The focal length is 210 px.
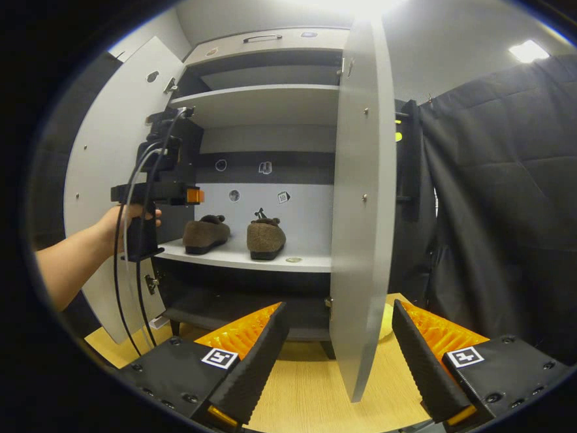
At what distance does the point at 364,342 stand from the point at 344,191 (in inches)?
8.88

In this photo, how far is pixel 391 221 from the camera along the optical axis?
0.15m

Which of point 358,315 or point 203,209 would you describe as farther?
point 203,209

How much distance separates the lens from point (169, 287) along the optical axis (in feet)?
1.68

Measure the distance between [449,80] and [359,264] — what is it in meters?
1.49

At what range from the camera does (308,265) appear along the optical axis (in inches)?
17.25

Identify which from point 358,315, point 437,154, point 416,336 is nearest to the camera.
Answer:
point 416,336

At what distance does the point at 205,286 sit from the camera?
65.9 centimetres

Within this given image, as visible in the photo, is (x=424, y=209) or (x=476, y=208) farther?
(x=424, y=209)

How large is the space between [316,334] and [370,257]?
35.3 cm

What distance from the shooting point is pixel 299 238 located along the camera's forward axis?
69.6cm

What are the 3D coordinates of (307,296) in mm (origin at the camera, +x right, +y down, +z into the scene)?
(47, 282, 607)

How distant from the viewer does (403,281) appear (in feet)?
3.30

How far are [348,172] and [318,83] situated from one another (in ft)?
1.76

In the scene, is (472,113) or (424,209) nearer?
(472,113)

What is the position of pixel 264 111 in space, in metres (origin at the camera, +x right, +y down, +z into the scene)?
(-0.090, -0.353, 0.555)

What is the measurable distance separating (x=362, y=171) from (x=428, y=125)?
117.2cm

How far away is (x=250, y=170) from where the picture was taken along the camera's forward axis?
2.277 ft

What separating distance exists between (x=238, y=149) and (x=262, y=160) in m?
0.11

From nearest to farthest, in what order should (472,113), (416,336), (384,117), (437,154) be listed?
(416,336), (384,117), (472,113), (437,154)

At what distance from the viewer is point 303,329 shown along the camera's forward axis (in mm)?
425

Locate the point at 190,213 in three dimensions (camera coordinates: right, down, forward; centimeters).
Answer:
(-36.0, -1.3, 69.8)

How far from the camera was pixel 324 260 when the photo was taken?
1.554 feet
